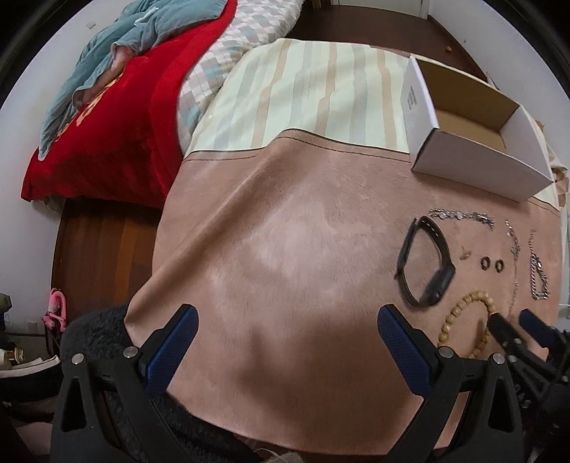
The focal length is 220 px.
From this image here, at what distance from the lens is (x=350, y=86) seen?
0.686 feet

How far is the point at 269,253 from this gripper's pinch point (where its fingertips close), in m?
0.07

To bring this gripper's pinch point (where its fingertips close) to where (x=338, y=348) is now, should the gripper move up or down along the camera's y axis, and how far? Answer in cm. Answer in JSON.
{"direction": "down", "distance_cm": 5.5}

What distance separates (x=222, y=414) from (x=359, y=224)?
0.23 metres

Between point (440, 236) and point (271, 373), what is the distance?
0.19m

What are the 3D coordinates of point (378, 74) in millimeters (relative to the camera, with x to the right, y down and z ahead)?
(124, -225, 211)

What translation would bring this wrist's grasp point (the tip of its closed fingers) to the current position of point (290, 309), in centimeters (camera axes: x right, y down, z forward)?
(0.3, 2.2, 4.7)

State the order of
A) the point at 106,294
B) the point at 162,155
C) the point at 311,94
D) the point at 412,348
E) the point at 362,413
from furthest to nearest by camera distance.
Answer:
the point at 106,294 > the point at 162,155 > the point at 311,94 > the point at 362,413 > the point at 412,348

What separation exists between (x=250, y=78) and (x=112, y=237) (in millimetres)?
970

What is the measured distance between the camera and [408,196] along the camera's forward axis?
17.9 cm

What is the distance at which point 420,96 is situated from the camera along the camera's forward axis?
5.16 inches

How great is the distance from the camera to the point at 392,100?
200mm

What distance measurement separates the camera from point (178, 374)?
18.0 centimetres

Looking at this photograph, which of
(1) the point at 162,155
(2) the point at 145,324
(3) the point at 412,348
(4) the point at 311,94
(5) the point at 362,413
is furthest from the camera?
(1) the point at 162,155

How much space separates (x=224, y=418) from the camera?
164 mm

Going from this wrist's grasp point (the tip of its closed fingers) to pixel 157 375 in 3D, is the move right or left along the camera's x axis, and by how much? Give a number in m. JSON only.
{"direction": "left", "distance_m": 0.050}

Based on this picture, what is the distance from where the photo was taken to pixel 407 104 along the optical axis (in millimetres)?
172

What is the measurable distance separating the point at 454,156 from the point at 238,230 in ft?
0.68

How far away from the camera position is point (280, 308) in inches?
7.04

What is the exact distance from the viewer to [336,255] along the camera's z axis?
18.0 cm

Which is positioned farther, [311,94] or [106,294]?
[106,294]

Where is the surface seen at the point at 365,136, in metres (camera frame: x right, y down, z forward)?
(0.082, -0.109, 0.198)

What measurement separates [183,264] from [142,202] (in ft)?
1.48

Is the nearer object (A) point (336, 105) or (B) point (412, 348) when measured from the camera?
(B) point (412, 348)

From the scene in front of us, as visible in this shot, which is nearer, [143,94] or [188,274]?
[188,274]

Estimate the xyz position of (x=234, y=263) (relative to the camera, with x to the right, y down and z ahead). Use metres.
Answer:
(-0.047, 0.020, 0.192)

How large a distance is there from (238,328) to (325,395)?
10.0cm
